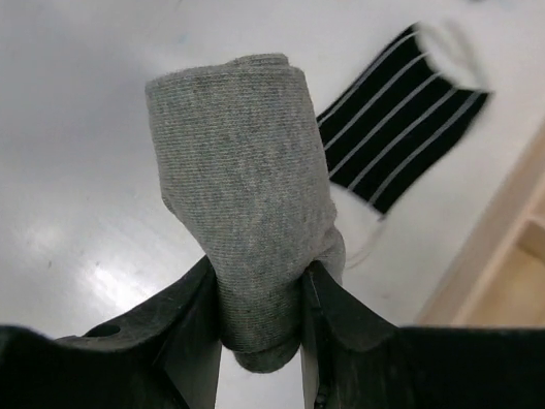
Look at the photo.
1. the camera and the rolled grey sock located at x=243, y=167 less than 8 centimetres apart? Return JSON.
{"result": false}
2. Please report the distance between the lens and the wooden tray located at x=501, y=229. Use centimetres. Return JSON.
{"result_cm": 24.9}
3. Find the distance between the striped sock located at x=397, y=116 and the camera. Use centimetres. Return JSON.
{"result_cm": 28.9}
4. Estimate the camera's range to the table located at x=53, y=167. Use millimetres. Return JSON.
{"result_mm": 296}
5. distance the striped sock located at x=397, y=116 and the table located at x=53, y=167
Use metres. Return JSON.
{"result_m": 0.252}
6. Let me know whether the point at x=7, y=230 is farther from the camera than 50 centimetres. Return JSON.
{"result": false}
